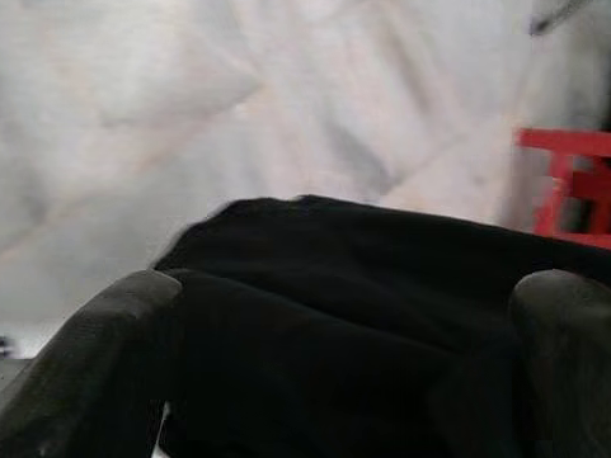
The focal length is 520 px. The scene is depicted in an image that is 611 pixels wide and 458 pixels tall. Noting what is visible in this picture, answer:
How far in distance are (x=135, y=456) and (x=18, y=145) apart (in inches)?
23.33

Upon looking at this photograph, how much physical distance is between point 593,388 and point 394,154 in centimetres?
91.2

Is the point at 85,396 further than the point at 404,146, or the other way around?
the point at 404,146

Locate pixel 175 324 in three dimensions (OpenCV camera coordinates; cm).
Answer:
(-2.3, 1.7, 9.1)

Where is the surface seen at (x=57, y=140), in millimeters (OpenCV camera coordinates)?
(-283, -101, 598)

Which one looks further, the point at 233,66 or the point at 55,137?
the point at 233,66

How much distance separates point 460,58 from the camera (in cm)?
104.8

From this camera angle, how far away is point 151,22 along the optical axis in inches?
25.85

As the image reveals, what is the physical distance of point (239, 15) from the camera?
0.732 meters

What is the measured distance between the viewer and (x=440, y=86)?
1.018m

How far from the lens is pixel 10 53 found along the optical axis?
22.21 inches

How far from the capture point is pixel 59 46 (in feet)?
1.943

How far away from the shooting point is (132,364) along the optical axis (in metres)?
0.071

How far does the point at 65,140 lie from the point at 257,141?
0.873ft

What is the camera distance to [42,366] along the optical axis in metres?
0.065

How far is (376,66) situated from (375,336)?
807 mm

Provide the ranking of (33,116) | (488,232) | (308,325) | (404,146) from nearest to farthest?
(308,325)
(488,232)
(33,116)
(404,146)

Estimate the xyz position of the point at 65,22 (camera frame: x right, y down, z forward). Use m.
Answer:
(-0.270, -0.233, 0.594)

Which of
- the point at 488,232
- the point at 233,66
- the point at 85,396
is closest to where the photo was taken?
the point at 85,396

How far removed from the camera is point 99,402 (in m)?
0.062

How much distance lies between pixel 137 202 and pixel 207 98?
17.2 cm

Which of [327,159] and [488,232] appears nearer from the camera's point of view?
[488,232]

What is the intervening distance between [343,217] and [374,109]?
668 millimetres
